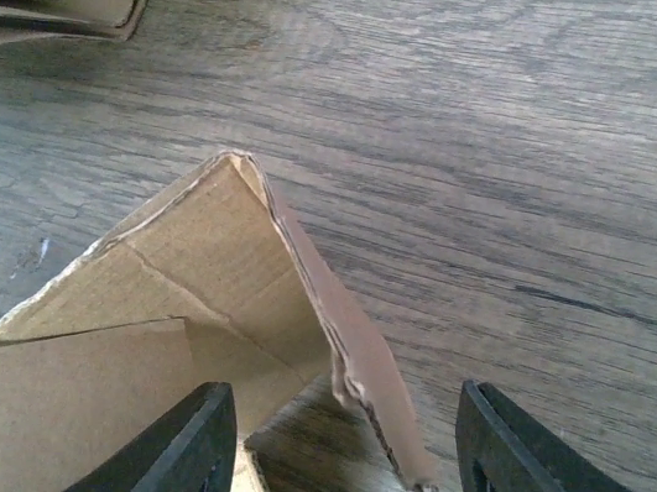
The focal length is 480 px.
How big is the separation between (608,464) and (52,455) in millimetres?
131

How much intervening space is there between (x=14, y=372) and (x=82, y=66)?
0.19 meters

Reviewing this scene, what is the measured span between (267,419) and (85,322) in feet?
0.25

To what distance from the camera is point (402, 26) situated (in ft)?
0.59

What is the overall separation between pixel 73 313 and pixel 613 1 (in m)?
0.18

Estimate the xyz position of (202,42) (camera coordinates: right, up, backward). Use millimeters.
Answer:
(-55, 89, -209)

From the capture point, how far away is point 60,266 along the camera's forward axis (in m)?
0.20

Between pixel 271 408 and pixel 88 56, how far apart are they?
0.19 m

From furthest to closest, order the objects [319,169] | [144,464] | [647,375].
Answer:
[319,169] → [647,375] → [144,464]

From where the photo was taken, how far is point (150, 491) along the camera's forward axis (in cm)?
6.2

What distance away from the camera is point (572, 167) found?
14.8 cm

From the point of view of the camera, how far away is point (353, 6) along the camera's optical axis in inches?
7.44

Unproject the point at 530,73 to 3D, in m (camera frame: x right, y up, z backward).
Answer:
(0.068, 0.058, -0.160)

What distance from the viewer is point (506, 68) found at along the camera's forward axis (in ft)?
0.53

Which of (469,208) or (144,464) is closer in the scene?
(144,464)

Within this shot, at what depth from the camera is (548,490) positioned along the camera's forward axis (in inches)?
2.38

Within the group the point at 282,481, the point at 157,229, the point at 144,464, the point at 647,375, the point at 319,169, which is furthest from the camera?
the point at 319,169

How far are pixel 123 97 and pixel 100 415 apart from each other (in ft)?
0.54

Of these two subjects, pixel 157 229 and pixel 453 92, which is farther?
pixel 453 92

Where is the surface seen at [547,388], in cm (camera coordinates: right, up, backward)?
(6.2, -4.0, -13.5)

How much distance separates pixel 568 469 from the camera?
0.06 meters

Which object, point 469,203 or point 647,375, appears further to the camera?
point 469,203

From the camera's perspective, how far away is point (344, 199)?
6.67 inches
